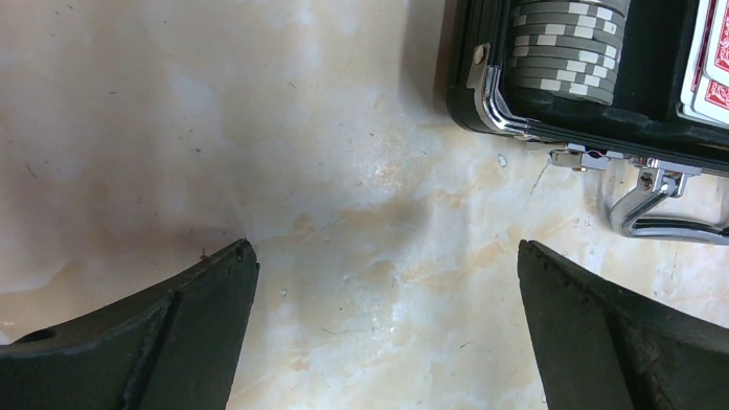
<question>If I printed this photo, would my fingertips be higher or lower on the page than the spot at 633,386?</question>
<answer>In the photo, the fingertips appear higher than the spot at 633,386.</answer>
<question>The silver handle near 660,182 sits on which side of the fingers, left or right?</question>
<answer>Right, as far as I can tell.</answer>
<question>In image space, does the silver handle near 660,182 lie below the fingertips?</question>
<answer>No.</answer>
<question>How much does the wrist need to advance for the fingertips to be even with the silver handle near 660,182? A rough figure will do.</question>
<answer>41 mm forward.</answer>
